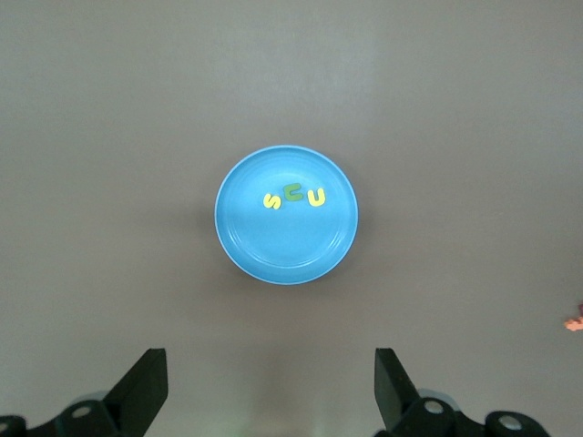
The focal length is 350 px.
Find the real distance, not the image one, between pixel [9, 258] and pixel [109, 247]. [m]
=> 0.153 metres
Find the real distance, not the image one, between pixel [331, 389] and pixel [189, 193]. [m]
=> 0.389 metres
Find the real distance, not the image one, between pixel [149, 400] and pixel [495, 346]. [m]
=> 0.592 metres
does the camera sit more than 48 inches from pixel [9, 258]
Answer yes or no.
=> No
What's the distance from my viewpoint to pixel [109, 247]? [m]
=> 0.521 metres
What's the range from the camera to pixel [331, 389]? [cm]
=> 58.2 centimetres
